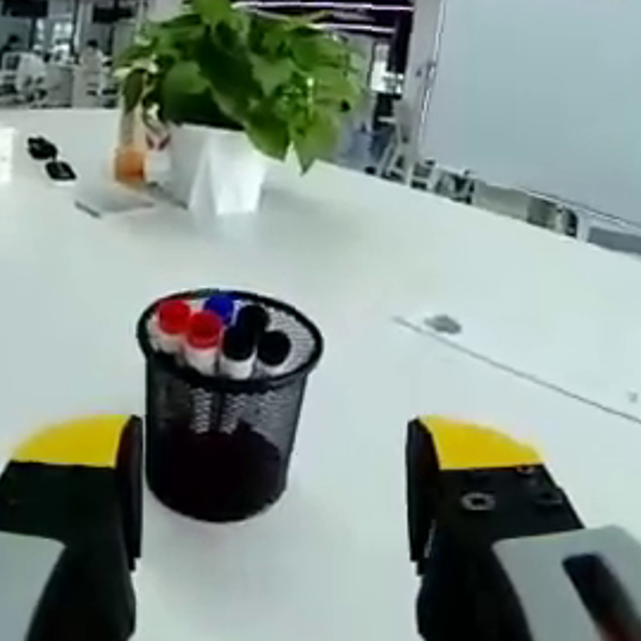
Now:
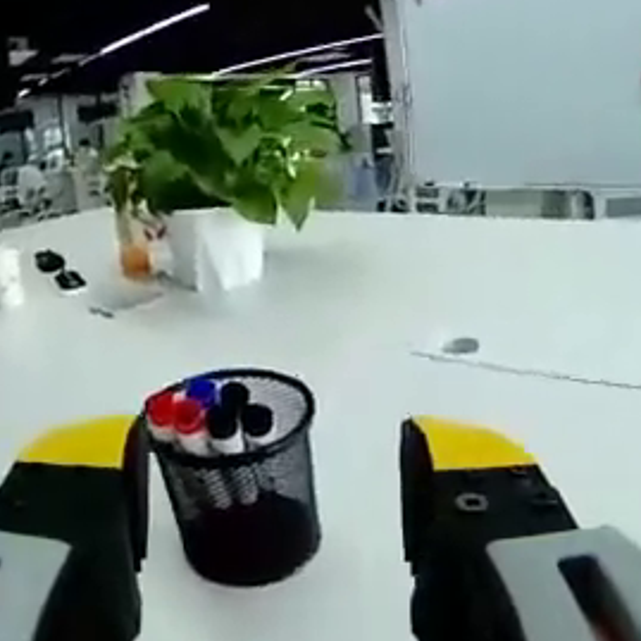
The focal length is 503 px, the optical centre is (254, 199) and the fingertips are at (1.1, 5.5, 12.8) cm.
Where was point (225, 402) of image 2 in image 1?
[241, 324]
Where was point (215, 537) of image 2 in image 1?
[181, 459]
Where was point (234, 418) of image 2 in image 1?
[252, 341]
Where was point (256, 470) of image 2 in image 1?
[252, 400]
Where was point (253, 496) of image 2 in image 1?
[232, 426]
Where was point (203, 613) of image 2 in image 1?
[157, 542]
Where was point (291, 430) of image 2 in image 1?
[296, 367]
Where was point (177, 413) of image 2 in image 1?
[194, 325]
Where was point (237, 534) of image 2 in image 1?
[207, 464]
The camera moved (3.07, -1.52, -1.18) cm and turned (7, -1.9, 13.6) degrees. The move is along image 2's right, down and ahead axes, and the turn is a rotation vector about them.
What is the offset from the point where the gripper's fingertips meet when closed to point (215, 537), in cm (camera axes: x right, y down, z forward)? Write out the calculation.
In image 1: (181, 459)
Lens distortion: too large to triangulate
Depth by eye ≈ 21.0 cm
Right of the camera ≈ -1.9 cm
Down from the camera ≈ 16.9 cm
Offset = (right, down, depth) - fingertips = (-1.9, 16.9, 21.0) - (1.1, 5.5, 12.8) = (-3.0, 11.4, 8.2) cm
Between the fingers? no
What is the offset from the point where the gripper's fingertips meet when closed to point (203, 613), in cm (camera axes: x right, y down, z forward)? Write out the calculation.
In image 1: (157, 542)
Lens distortion: too large to triangulate
Depth by eye ≈ 19.4 cm
Right of the camera ≈ -2.6 cm
Down from the camera ≈ 21.5 cm
Offset = (right, down, depth) - fingertips = (-2.6, 21.5, 19.4) - (1.1, 5.5, 12.8) = (-3.7, 16.0, 6.6) cm
Between the fingers? no
